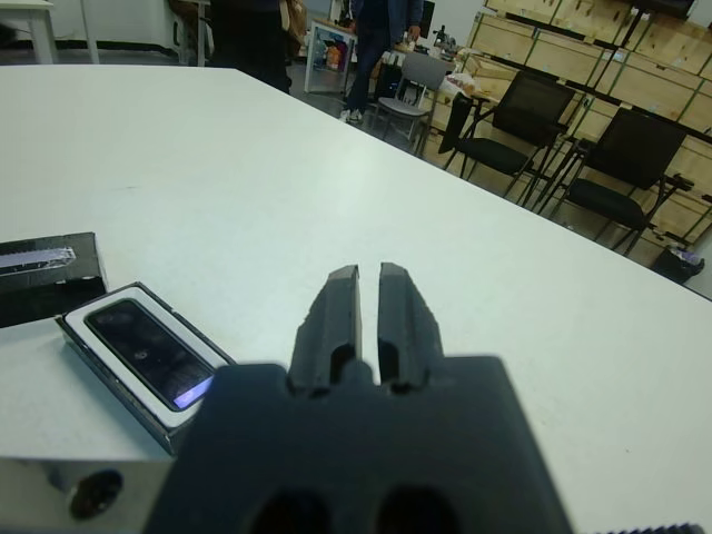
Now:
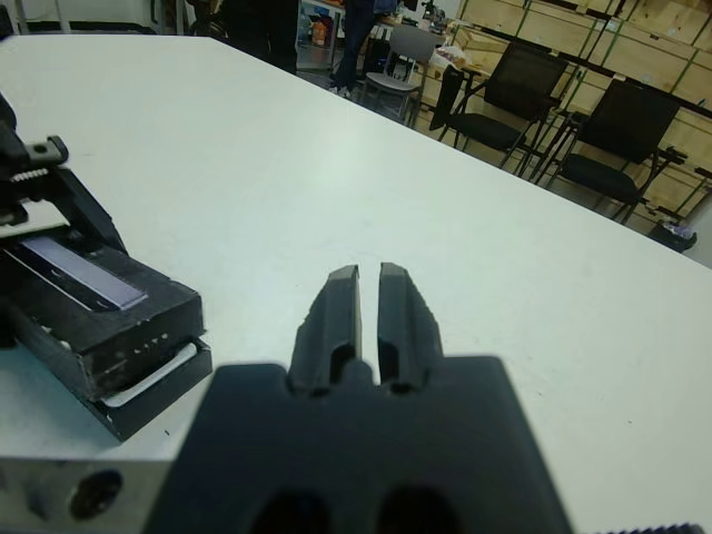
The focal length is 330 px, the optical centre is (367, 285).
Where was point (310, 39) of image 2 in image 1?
[325, 63]
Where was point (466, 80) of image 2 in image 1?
[475, 106]
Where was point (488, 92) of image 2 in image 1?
[497, 118]
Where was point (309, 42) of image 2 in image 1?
[324, 66]
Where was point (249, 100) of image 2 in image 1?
[269, 130]
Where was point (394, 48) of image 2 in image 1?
[406, 74]
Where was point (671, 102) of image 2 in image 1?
[677, 131]
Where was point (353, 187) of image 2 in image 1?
[364, 215]
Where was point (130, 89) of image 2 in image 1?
[160, 118]
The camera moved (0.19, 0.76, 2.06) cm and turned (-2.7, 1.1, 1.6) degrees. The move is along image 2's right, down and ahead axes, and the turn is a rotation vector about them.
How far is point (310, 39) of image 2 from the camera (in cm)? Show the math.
Same point in image 1: (325, 63)
Lens distortion: small
With the camera's turn undone = (325, 63) rotated by (2.7, -1.1, -1.6) degrees = (310, 40)
Disparity in y = 40 − 39 = 1 px, too small to triangulate
Depth ≈ 335.2 cm
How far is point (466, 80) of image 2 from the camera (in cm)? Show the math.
Same point in image 1: (475, 106)
Lens distortion: small
With the camera's turn undone = (475, 106) rotated by (2.7, -1.1, -1.6) degrees = (466, 84)
Disparity in y = 84 − 80 = 4 px, too small to triangulate
Depth ≈ 203.4 cm
